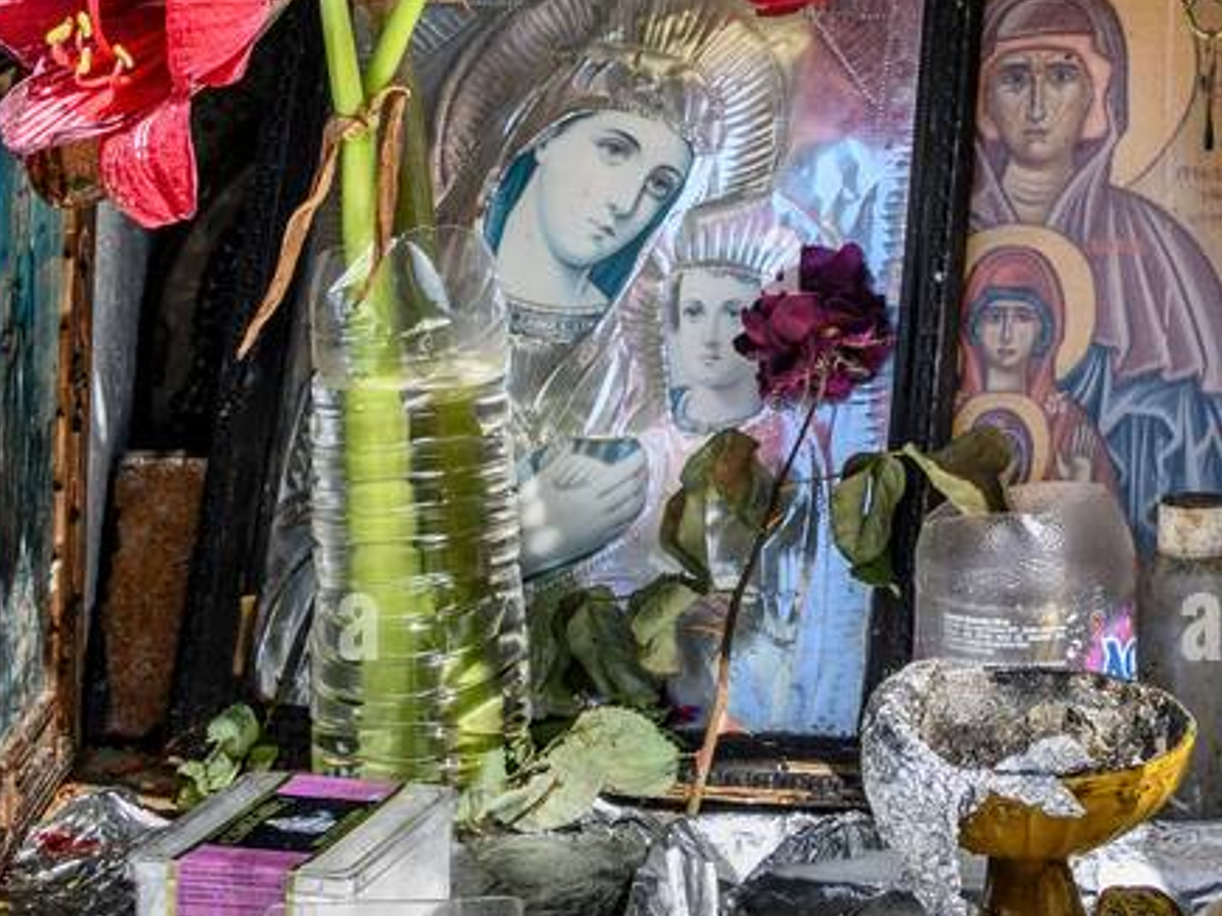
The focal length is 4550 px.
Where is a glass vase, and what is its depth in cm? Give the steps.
Position in the image: (417, 521)
Endpoints: (417, 229), (417, 776)
Size in the image = 776 - 229 = 547 px
True size ~ 14.1 cm
Depth = focal length * true size / size in the image = 4550 * 14.1 / 547 = 117.3 cm
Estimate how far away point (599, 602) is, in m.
1.231
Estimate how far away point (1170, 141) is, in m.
1.297
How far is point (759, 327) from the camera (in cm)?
123.5
